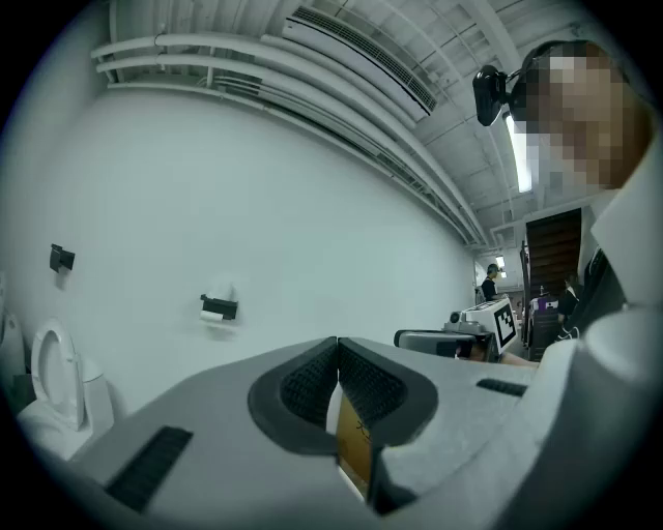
[request] How far away from the viewer does the spot at pixel <330, 151> sit?
[reply] 1.21 m
[request] Depth estimate for the spot at pixel <456, 147>, please.
[reply] 1.22 m
[request] Depth estimate for the spot at pixel <238, 337>, please.
[reply] 0.68 m
[request] How far away does the spot at pixel <386, 179> sit from the point where this was shot?
[reply] 1.56 m
[request] Calculate the distance from the spot at pixel <277, 150> to the spot at pixel <238, 337>.
[reply] 1.23 m
[request] the spot at pixel <439, 233> or the spot at pixel <277, 150> nearer to camera
[reply] the spot at pixel <277, 150>
[request] How much distance separates the camera from the spot at pixel <343, 283>?
[reply] 1.06 m
